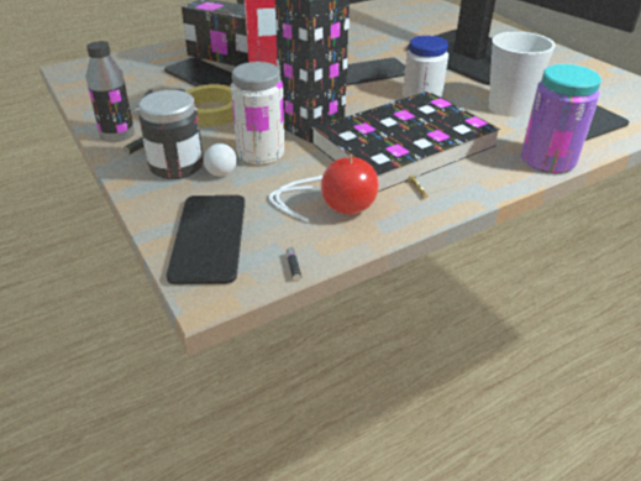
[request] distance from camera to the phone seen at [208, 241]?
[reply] approximately 65.2 centimeters
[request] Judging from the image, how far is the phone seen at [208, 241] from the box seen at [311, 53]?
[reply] approximately 29.1 centimeters
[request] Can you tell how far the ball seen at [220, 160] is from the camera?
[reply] approximately 74.1 centimeters
